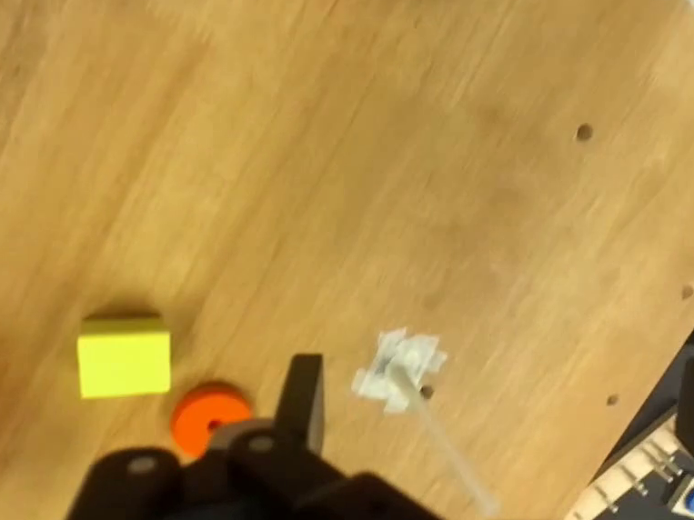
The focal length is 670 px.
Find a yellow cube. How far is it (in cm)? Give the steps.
Pixel: (124, 345)
Edge pixels: (122, 319), (125, 394)
Size in pixels = √((125 - 122)² + (394 - 319)²) = 75 px
Physical size ≈ 3.1 cm
Distance from the camera = focal length × physical size / size in pixels = 670 × 3.1 / 75 = 27.7 cm
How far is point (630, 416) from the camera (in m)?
0.43
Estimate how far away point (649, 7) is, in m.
0.32
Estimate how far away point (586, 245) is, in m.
0.36
